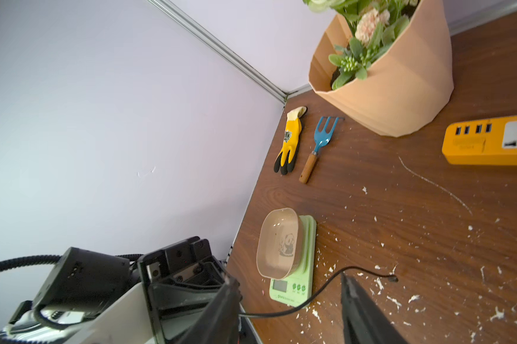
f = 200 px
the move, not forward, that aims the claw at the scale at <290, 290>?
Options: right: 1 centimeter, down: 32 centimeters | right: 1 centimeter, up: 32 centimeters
right: 1 centimeter, down: 32 centimeters
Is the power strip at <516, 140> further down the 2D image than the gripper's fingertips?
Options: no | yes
no
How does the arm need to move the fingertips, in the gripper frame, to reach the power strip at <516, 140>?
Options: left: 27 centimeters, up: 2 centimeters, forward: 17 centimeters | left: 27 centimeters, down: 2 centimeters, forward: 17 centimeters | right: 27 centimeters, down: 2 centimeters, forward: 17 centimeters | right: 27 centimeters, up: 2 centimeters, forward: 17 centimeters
right: 27 centimeters, up: 2 centimeters, forward: 17 centimeters
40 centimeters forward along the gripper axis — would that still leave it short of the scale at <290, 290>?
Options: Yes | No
No
